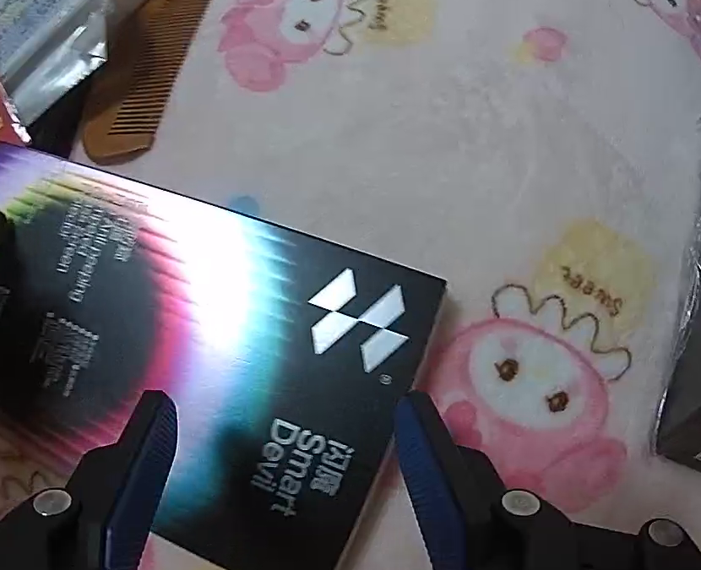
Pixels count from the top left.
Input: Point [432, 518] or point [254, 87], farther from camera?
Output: Point [254, 87].
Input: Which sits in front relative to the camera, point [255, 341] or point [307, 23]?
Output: Point [255, 341].
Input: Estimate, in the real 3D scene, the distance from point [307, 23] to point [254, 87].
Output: 39 millimetres.
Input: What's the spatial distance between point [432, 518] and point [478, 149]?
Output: 123 millimetres.
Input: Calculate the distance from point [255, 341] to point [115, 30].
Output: 196 millimetres.
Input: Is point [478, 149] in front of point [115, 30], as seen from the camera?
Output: Yes.
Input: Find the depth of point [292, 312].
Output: 136 millimetres.
